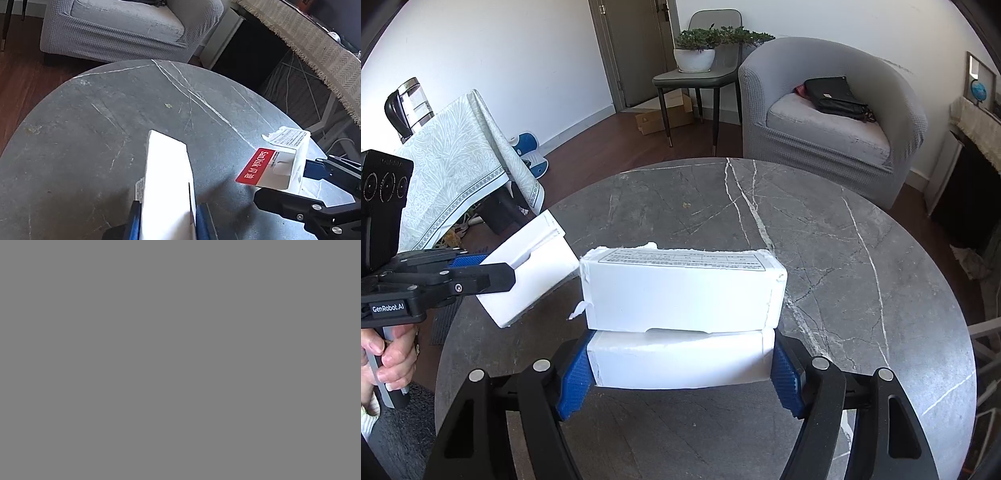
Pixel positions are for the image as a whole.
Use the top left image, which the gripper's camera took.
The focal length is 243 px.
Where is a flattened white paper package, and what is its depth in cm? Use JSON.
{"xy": [167, 202], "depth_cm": 11.0}
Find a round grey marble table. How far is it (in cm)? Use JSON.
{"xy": [92, 143], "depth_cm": 18.1}
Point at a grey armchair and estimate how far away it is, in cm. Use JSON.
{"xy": [128, 5], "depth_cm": 87.5}
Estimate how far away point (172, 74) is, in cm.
30.3
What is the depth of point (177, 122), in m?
0.243
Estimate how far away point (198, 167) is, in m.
0.216
